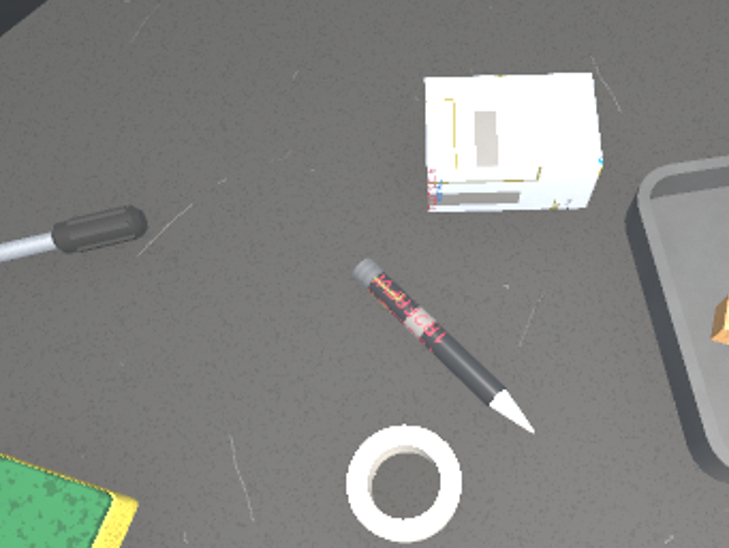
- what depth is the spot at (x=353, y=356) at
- Around 31.5 cm
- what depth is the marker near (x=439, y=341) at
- Around 30.0 cm
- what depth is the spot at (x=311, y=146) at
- Around 37.0 cm
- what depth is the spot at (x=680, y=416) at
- Around 28.1 cm
